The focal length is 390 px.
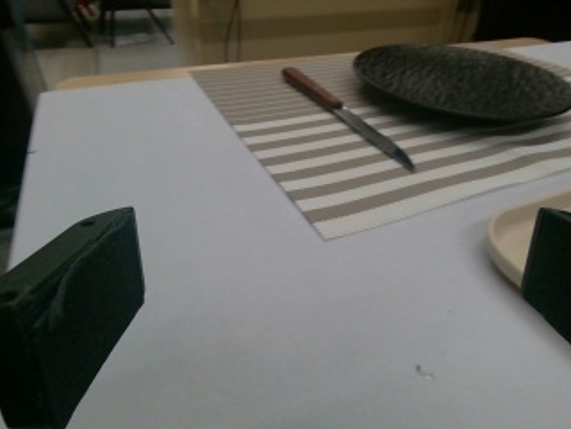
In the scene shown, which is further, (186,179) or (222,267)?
(186,179)

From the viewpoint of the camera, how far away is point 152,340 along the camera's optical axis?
16.2 centimetres

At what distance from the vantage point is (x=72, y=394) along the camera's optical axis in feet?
0.21

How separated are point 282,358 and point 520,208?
0.16 metres

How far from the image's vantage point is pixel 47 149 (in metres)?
0.28

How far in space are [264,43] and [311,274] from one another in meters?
1.60

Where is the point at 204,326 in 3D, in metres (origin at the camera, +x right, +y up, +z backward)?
(-0.035, -0.048, -0.168)

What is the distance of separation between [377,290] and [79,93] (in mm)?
322

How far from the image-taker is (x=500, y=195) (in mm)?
253

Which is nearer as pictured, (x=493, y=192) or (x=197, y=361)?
(x=197, y=361)

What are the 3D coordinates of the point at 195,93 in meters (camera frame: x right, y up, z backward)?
(-0.085, 0.114, -0.365)

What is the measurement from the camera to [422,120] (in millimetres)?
342

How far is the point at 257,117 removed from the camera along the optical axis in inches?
12.99

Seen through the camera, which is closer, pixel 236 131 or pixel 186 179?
pixel 186 179

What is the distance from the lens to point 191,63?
5.395ft

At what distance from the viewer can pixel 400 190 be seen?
0.25 metres

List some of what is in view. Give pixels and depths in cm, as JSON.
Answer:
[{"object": "knife", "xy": [347, 115], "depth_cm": 33.3}, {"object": "striped placemat", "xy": [411, 168], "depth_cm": 27.1}, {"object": "dark textured plate", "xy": [463, 81], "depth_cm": 40.5}]

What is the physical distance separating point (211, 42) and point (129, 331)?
153.9cm
